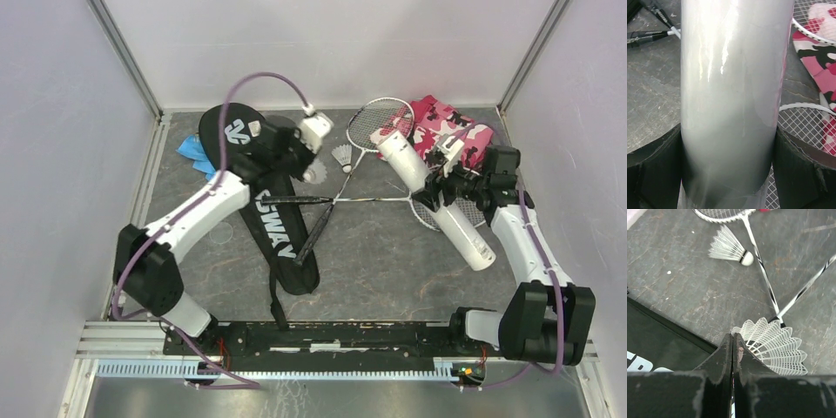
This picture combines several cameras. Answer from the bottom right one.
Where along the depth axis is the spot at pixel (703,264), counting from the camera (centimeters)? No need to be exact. 38 centimeters.
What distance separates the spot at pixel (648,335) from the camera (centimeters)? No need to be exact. 36 centimeters.
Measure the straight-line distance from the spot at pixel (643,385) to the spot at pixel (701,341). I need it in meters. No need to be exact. 0.32 meters.
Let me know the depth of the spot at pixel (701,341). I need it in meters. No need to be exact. 0.35 meters.
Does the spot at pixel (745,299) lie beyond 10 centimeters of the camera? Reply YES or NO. YES.
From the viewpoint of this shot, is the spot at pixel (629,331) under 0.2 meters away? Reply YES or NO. NO.
